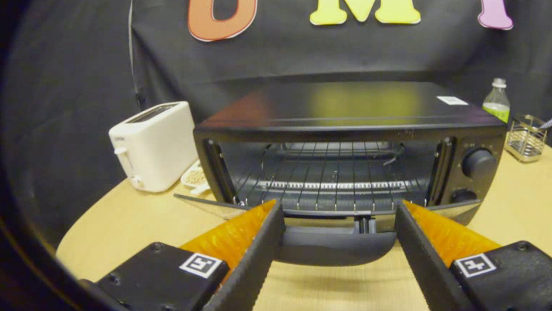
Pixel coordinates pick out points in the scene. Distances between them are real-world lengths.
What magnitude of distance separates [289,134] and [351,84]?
0.695 feet

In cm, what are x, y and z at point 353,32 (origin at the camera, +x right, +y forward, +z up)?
(21.2, 57.4, 42.1)

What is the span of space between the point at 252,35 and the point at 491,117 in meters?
0.71

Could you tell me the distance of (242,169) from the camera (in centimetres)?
33.8

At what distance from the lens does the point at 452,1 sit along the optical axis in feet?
1.35

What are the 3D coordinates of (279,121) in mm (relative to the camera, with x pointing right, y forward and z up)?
(3, 221, 37)

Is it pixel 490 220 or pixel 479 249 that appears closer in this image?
pixel 479 249

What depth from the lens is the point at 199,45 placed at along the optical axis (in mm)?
712

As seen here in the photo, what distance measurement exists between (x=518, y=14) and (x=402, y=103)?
0.84 m

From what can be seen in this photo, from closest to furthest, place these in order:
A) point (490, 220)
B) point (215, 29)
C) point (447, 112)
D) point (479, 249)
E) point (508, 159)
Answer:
point (479, 249) < point (447, 112) < point (490, 220) < point (508, 159) < point (215, 29)

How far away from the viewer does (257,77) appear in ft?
2.33

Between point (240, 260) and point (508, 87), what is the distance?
36.49 inches

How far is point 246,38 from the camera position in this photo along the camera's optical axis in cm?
66.6

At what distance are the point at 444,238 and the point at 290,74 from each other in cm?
68.3

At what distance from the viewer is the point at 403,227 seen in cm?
12.0

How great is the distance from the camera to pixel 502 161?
32.5cm

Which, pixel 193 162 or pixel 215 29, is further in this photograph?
pixel 215 29

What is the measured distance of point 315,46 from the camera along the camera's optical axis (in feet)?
2.05

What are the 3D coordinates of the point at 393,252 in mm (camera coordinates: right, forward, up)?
(141, 255, -153)

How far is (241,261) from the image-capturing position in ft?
0.31

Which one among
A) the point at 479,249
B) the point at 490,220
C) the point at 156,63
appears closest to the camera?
the point at 479,249

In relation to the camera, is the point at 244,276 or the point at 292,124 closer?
the point at 244,276

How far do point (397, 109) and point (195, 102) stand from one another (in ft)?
2.44
